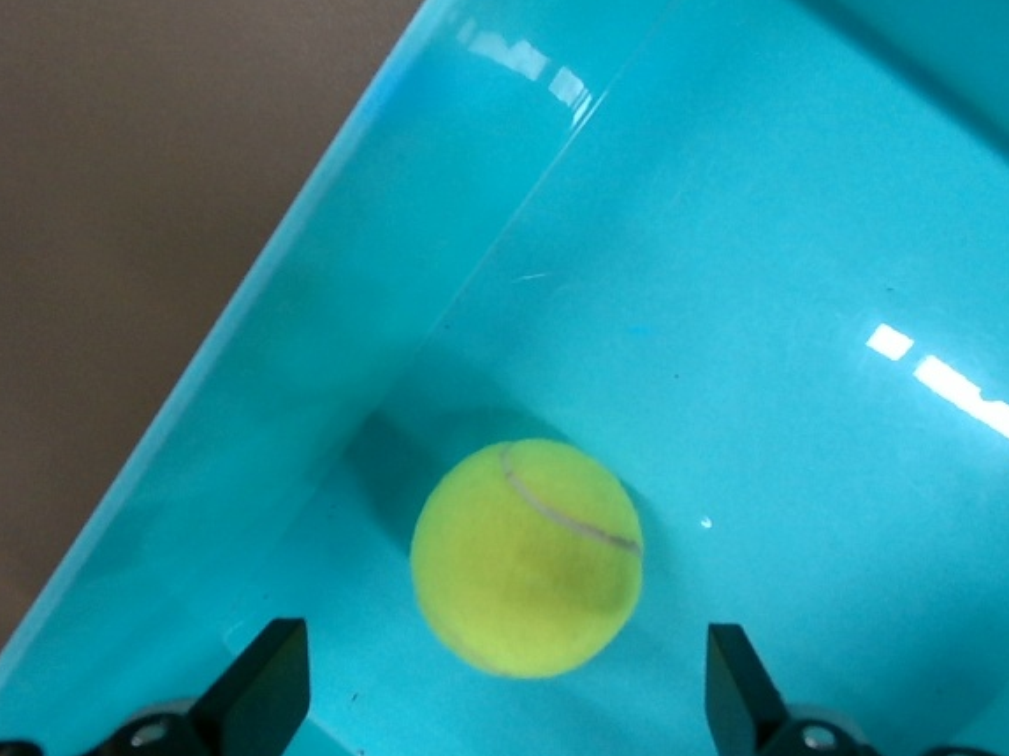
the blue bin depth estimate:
17cm
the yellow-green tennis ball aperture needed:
7cm
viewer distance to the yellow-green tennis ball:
19cm
